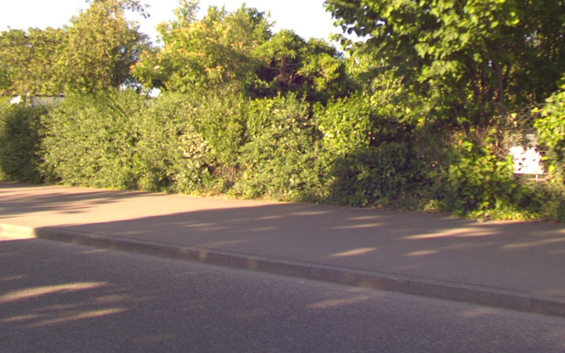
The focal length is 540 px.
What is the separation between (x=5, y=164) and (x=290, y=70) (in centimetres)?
797

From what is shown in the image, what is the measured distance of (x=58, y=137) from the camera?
13036mm

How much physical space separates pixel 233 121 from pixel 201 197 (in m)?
1.57

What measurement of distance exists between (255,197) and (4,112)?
8.32m

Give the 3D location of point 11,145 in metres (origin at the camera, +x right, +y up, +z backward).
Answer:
(-7.08, 0.81, -14.09)

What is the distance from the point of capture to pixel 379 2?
7826mm

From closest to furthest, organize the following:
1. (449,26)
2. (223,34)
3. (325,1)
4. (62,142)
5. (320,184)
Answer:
(449,26)
(325,1)
(320,184)
(223,34)
(62,142)

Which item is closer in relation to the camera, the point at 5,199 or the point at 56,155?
the point at 5,199

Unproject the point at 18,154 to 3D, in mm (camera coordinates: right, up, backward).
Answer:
(-6852, 552, -14005)

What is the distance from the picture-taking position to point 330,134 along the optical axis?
32.2 ft

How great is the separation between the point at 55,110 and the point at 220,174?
16.3 feet

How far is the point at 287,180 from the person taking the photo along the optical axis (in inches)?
392

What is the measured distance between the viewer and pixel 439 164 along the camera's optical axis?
8.43 m

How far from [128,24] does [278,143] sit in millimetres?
4417

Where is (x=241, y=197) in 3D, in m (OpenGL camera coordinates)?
(-0.73, -0.35, -9.63)

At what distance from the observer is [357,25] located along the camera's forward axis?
7808 millimetres

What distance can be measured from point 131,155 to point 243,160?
289cm

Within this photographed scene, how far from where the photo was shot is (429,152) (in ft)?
30.2

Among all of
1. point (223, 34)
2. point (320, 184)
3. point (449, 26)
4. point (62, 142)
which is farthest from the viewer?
point (62, 142)

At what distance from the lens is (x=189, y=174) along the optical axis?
11.2m

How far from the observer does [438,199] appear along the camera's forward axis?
27.8ft

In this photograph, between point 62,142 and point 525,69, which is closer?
point 525,69
